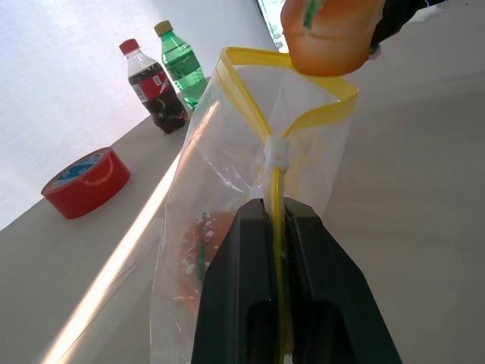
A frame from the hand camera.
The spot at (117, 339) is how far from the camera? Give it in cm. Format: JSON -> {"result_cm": 19.9}
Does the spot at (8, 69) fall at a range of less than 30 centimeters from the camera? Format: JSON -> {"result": false}
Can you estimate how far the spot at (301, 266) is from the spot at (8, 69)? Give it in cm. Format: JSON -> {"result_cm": 86.8}
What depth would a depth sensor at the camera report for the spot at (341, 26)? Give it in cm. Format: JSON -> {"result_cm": 12.0}
